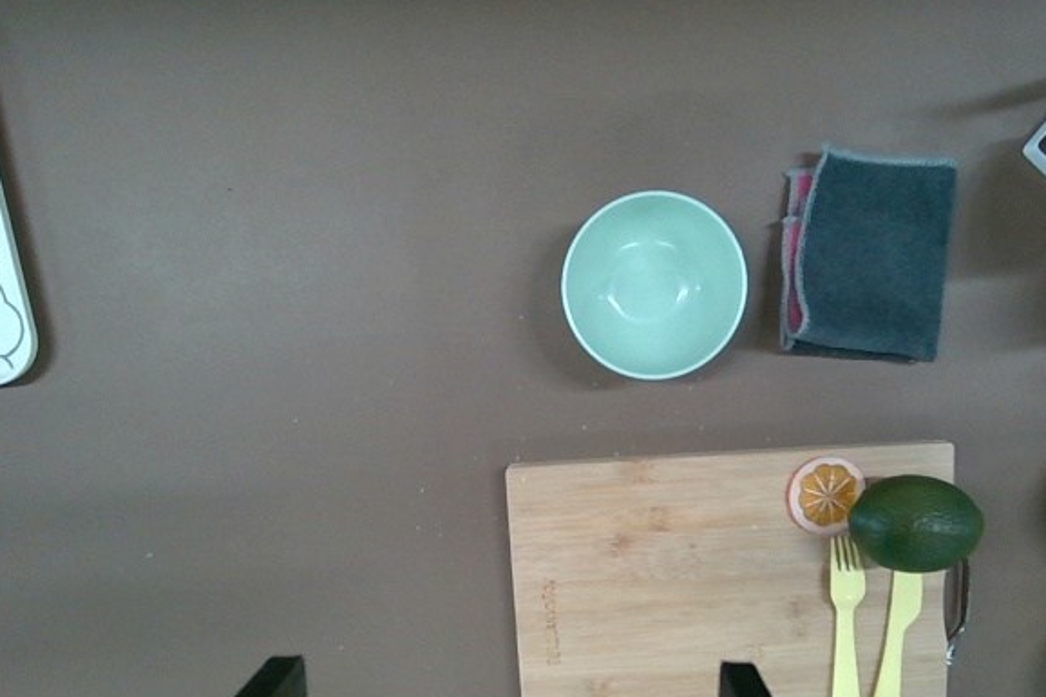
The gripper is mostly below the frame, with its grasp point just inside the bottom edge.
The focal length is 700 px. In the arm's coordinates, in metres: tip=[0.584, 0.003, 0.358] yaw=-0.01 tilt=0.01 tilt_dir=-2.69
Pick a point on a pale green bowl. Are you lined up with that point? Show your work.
Pale green bowl: at (656, 267)
Where the gripper would land: (549, 445)
Gap right in the image ≈ 0.077 m
Gap up in the image ≈ 0.127 m
Image right, in the arm's axes = (cos(yaw), sin(yaw)) = (cos(-0.01), sin(-0.01)) = (1.000, -0.010)
Image up, in the arm's axes = (-sin(yaw), cos(yaw)) = (0.010, 1.000)
Move = gap right · image right + gap up · image up = 0.077 · (1.000, -0.010) + 0.127 · (0.010, 1.000) = (0.078, 0.126) m
New position = tip + move = (0.584, 0.003) + (0.078, 0.126) = (0.662, 0.129) m
Length of the move = √(0.078² + 0.126²) = 0.148 m
Lined up (within 0.02 m)? 0.148 ≥ 0.02, so no
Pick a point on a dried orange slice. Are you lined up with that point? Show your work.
Dried orange slice: at (827, 484)
Where the gripper would land: (549, 445)
Gap right in the image ≈ 0.201 m
Gap up in the image ≈ -0.029 m
Image right, in the arm's axes = (cos(yaw), sin(yaw)) = (cos(-0.01), sin(-0.01)) = (1.000, -0.010)
Image up, in the arm's axes = (-sin(yaw), cos(yaw)) = (0.010, 1.000)
Move = gap right · image right + gap up · image up = 0.201 · (1.000, -0.010) + (-0.029) · (0.010, 1.000) = (0.201, -0.031) m
New position = tip + move = (0.584, 0.003) + (0.201, -0.031) = (0.785, -0.028) m
Length of the move = √(0.201² + (-0.031)²) = 0.203 m
Lined up (within 0.02 m)? 0.203 ≥ 0.02, so no
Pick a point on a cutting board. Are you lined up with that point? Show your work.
Cutting board: at (663, 569)
Where the gripper would land: (549, 445)
Gap right in the image ≈ 0.083 m
Gap up in the image ≈ -0.092 m
Image right, in the arm's axes = (cos(yaw), sin(yaw)) = (cos(-0.01), sin(-0.01)) = (1.000, -0.010)
Image up, in the arm's axes = (-sin(yaw), cos(yaw)) = (0.010, 1.000)
Move = gap right · image right + gap up · image up = 0.083 · (1.000, -0.010) + (-0.092) · (0.010, 1.000) = (0.082, -0.093) m
New position = tip + move = (0.584, 0.003) + (0.082, -0.093) = (0.666, -0.090) m
Length of the move = √(0.082² + (-0.093)²) = 0.124 m
Lined up (within 0.02 m)? 0.124 ≥ 0.02, so no
